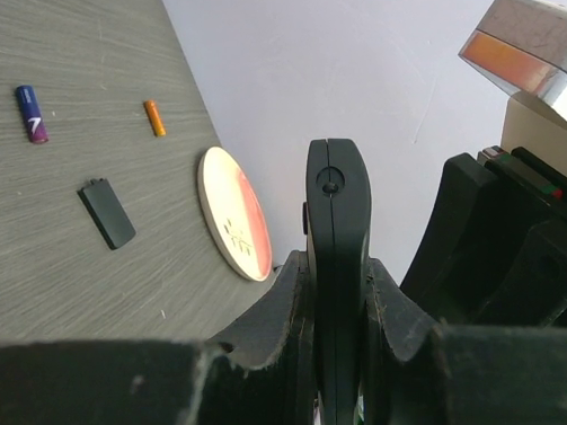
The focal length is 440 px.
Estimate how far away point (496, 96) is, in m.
0.747
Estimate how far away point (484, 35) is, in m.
0.132
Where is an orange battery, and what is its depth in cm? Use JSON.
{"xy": [151, 109], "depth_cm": 51.3}
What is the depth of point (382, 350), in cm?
7.1
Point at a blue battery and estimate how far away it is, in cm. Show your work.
Pixel: (30, 113)
Edge pixels: (22, 85), (40, 142)
Apparent size = √((40 - 22)² + (142 - 85)²) = 60 px
Physical size ≈ 4.4 cm
Depth = focal length · physical size / apparent size = 440 · 4.4 / 60 = 32.3 cm
